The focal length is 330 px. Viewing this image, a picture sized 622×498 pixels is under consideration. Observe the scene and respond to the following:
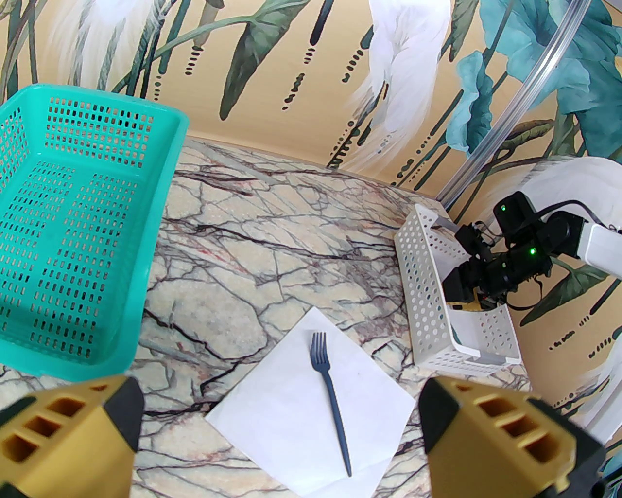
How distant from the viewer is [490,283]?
414mm

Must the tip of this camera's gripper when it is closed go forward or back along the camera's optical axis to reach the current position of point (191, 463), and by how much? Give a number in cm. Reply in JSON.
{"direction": "forward", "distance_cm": 13.4}

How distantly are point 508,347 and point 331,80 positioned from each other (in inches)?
22.62

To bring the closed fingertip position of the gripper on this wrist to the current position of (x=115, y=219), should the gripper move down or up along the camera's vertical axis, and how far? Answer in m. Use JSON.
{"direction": "up", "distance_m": 0.070}

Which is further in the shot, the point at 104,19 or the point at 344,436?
the point at 104,19

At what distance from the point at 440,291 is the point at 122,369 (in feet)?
1.294

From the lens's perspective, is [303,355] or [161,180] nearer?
[161,180]

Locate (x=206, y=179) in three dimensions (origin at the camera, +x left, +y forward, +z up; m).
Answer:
(0.116, 0.481, 0.091)

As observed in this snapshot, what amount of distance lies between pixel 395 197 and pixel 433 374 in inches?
16.80

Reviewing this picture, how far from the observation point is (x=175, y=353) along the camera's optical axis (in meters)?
0.293

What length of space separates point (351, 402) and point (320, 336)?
89 millimetres

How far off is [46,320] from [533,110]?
3.474 ft

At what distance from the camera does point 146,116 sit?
1.214 feet

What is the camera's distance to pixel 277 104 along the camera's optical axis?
0.558 metres

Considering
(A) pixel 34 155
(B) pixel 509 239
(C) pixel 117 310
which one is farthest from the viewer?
(B) pixel 509 239

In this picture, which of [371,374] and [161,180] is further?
[371,374]

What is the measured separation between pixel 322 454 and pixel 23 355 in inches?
11.31

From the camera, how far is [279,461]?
25.7cm

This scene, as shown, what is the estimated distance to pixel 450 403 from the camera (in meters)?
0.072

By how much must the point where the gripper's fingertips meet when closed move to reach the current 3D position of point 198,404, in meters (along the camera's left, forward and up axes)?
(0.074, 0.178, -0.110)

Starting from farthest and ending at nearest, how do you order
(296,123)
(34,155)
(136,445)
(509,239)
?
(296,123) > (509,239) > (34,155) > (136,445)

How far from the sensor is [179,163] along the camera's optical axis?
477mm

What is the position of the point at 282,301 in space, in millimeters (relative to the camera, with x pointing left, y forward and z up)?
(0, 393, -76)

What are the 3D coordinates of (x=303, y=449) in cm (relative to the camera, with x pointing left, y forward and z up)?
(-2.1, 27.4, -21.1)

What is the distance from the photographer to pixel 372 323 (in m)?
0.431

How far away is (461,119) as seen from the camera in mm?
663

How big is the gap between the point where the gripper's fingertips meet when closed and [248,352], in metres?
0.251
